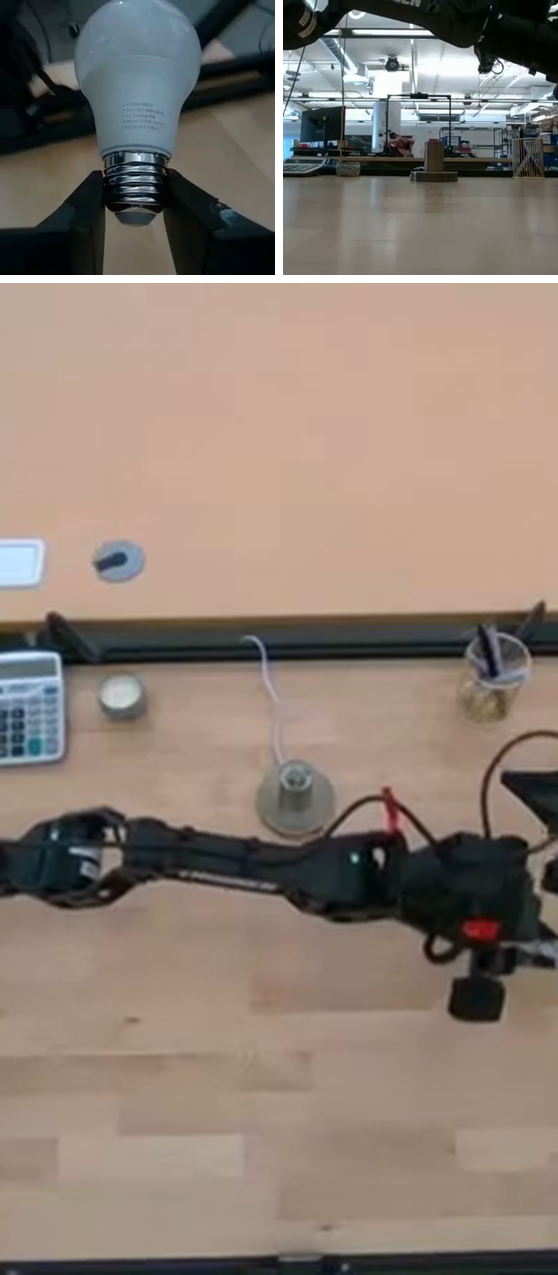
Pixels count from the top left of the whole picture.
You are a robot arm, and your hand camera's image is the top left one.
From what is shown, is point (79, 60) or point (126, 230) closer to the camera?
point (79, 60)

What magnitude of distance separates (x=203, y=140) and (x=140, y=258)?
0.492ft

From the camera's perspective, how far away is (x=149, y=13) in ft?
0.319

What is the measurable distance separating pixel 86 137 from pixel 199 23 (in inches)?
6.85

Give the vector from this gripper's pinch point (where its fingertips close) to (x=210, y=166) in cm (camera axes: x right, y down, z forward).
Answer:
(7.7, 1.0, 15.9)

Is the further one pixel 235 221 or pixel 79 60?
pixel 79 60

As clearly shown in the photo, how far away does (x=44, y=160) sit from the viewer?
0.885 ft

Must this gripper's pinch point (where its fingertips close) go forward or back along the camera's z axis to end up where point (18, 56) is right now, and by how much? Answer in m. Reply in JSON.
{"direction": "forward", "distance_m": 0.097}

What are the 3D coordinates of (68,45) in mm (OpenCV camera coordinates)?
(-596, -791, 2079)

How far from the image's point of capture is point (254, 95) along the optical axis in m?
0.352

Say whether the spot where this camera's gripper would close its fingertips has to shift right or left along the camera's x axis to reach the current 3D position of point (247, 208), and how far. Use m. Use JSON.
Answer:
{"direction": "right", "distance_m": 0.101}

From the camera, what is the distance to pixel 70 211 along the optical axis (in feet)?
0.220

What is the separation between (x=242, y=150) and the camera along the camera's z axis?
0.930 ft

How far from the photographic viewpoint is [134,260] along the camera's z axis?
19.9 centimetres

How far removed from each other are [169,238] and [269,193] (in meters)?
0.192

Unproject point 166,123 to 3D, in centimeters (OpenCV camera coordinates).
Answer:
(1.1, -0.6, 9.9)

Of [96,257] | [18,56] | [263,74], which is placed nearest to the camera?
[96,257]

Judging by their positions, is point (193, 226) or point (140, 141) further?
point (140, 141)

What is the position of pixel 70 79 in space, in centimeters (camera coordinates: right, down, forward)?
(-10.5, -9.0, 37.9)

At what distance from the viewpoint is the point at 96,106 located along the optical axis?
4.06 inches

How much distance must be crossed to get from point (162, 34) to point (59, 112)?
0.231 m

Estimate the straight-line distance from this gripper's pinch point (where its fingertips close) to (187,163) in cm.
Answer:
16.9

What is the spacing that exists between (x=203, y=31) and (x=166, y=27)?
17.9cm

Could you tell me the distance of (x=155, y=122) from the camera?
0.096 meters

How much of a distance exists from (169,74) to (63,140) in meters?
0.217

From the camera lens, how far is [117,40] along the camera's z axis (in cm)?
9.6

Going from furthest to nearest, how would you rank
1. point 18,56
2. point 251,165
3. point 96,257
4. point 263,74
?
1. point 263,74
2. point 251,165
3. point 18,56
4. point 96,257
